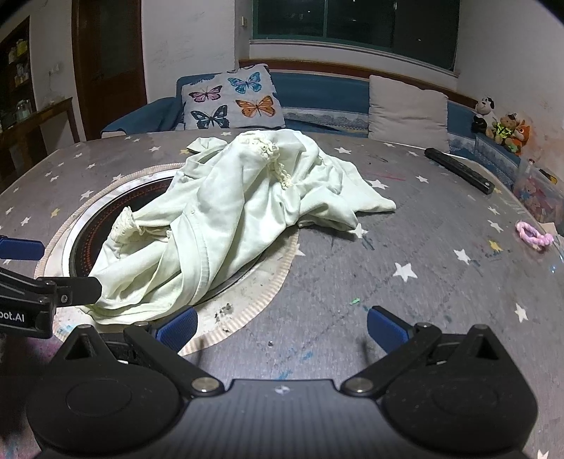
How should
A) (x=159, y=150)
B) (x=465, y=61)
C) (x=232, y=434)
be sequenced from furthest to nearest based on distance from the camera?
(x=465, y=61), (x=159, y=150), (x=232, y=434)

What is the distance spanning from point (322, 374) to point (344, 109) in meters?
1.828

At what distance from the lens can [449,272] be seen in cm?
21.7

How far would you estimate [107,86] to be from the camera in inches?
66.15

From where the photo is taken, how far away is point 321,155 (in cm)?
31.1

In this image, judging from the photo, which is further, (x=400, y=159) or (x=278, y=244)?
(x=400, y=159)

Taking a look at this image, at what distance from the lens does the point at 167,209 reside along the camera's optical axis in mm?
220

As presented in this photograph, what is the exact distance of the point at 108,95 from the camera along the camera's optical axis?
5.701 feet

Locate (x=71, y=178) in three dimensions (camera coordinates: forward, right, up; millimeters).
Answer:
(359, -403, 122)

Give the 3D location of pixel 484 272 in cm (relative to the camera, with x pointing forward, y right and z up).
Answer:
(21.6, 21.5, -3.1)

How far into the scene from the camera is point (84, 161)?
1.367 ft

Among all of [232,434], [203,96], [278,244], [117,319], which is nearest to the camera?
[232,434]

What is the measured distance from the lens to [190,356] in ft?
0.502

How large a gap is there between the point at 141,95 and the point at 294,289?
2.387 metres

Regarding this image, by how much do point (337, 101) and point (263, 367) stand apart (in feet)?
5.981

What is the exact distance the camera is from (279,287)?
202 millimetres

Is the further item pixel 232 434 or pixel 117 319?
pixel 117 319

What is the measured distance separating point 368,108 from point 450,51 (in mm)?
1574

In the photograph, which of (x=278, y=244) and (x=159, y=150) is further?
(x=159, y=150)

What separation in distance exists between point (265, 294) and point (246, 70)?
5.625 feet

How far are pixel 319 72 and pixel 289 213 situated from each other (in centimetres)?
201.0

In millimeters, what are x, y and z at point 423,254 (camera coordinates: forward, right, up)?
(235, 142, -11)

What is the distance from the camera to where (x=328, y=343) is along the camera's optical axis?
0.543ft
